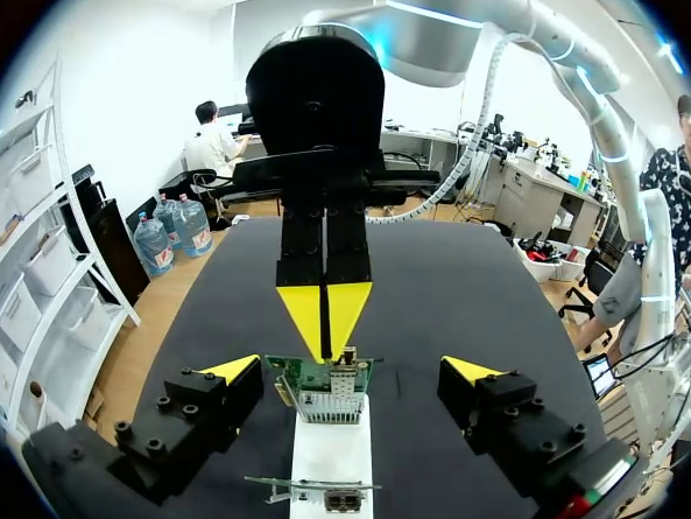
(1) What's the depth to the surface at <378, 378>?
Solution: That's 27.2 cm.
(2) From the surface at <202, 321>, how far is the surface at <378, 378>?
Solution: That's roughly 27.5 cm.
(3) Between the surface at <505, 274> and the surface at <371, 345>, what's the distance?
Solution: Looks like 32.8 cm.
